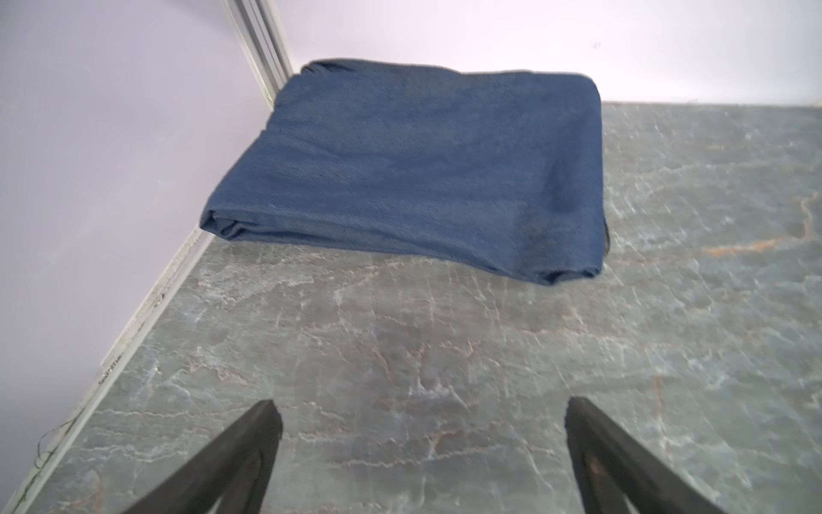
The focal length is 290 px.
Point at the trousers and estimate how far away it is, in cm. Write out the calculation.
Position in the image: (423, 169)
Edges: (258, 137), (602, 185)
Size in pixels = sqrt((602 - 258)**2 + (185 - 137)**2) = 347 px
True size ~ 30.8 cm
Depth = focal length * true size / size in pixels = 290 * 30.8 / 347 = 25.7 cm
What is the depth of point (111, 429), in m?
0.181
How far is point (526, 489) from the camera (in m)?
0.149
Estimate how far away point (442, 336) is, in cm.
19.7
